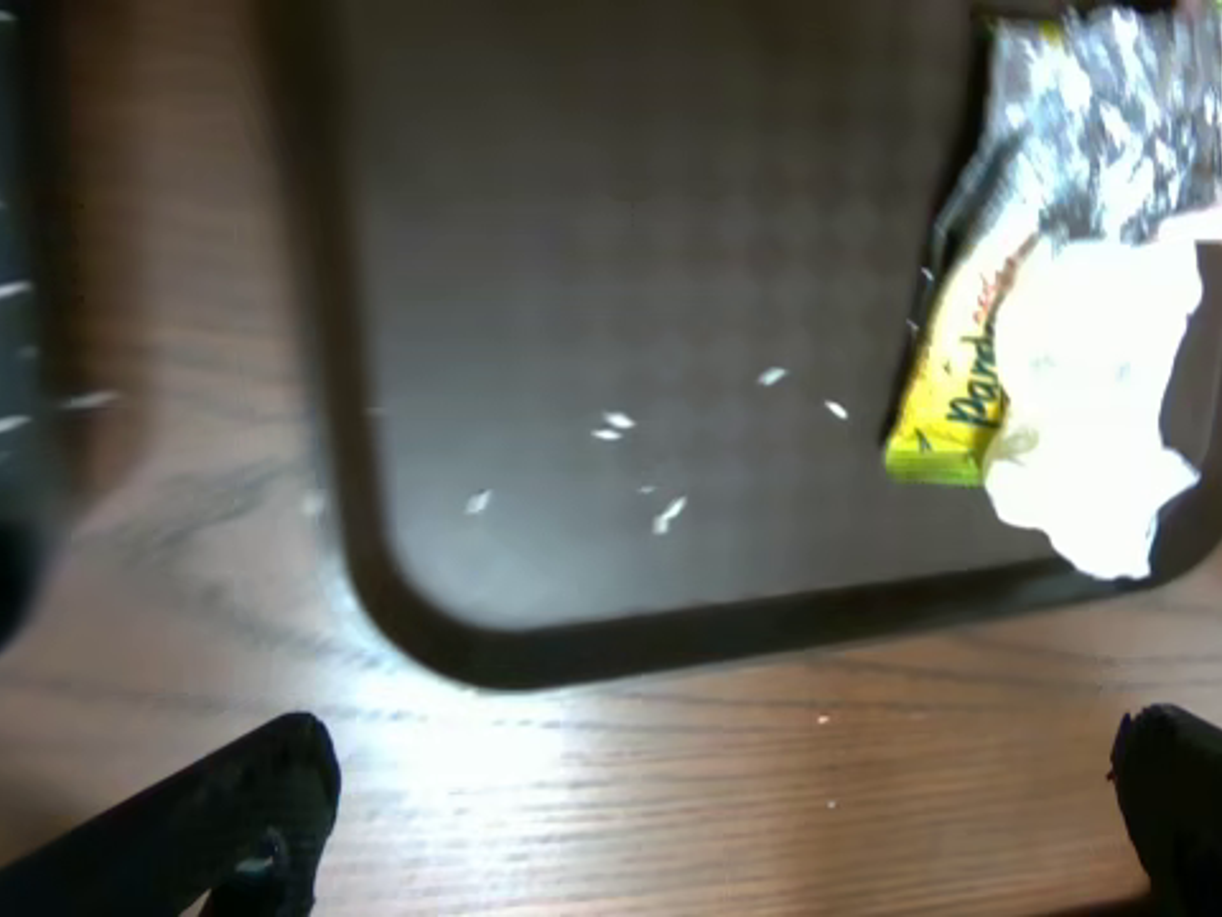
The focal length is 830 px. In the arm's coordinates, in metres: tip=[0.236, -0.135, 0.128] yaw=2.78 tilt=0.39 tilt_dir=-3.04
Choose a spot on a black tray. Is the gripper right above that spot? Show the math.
Black tray: pixel (617, 182)
Where the gripper would land: (546, 448)
Gap right in the image ≈ 0.020 m
Gap up in the image ≈ 0.068 m
Image right, in the arm's axes = (cos(yaw), sin(yaw)) = (cos(2.78), sin(2.78)) = (-0.935, 0.354)
Image up, in the arm's axes = (-sin(yaw), cos(yaw)) = (-0.354, -0.935)
Move = gap right × image right + gap up × image up = 0.020 × (-0.935, 0.354) + 0.068 × (-0.354, -0.935) = (-0.043, -0.057) m
Target = tip + move = (0.236, -0.135) + (-0.043, -0.057) = (0.193, -0.192) m
Length of the move = √((-0.043)² + (-0.057)²) = 0.071 m
Lined up (within 0.02 m)? 0.071 ≥ 0.02, so no
